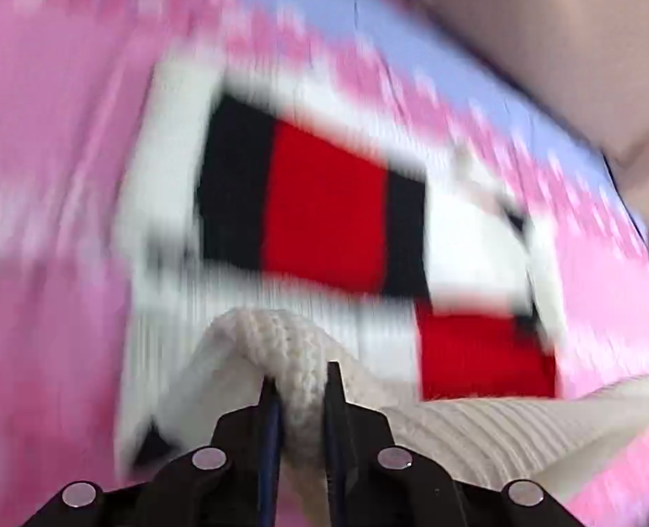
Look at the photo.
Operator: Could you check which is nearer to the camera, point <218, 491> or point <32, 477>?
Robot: Point <218, 491>.
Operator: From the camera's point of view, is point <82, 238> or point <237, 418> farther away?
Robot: Point <82, 238>.
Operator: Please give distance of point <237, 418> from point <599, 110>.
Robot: 32 in.
